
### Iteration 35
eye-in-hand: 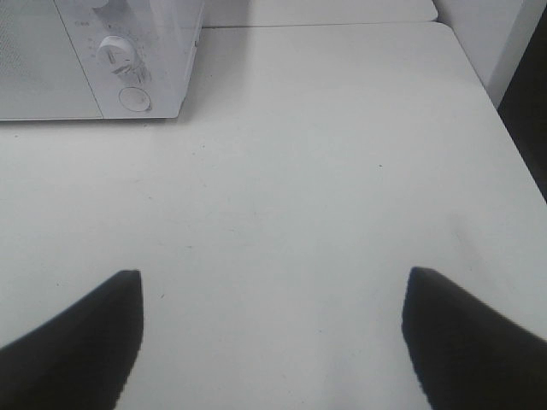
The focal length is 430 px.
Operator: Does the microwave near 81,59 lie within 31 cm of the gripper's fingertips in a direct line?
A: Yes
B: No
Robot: B
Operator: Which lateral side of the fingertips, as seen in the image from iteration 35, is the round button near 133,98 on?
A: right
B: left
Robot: B

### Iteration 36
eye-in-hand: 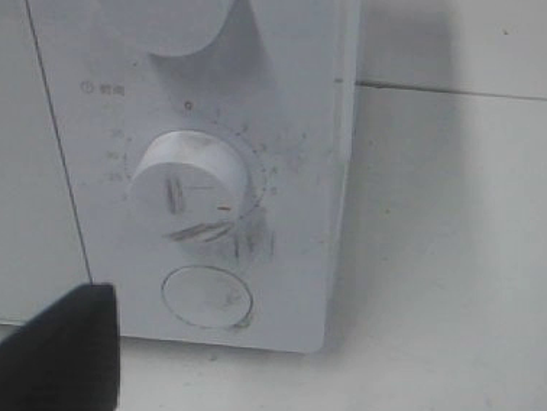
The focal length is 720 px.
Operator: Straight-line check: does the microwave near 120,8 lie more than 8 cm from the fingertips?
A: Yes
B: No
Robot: A
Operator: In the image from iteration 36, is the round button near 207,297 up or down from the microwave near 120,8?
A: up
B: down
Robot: B
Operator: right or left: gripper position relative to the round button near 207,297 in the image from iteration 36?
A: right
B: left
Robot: A
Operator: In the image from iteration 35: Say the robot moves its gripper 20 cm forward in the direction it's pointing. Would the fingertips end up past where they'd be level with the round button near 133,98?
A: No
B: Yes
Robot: A
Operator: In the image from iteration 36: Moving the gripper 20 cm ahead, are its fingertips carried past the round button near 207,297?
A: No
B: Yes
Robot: B
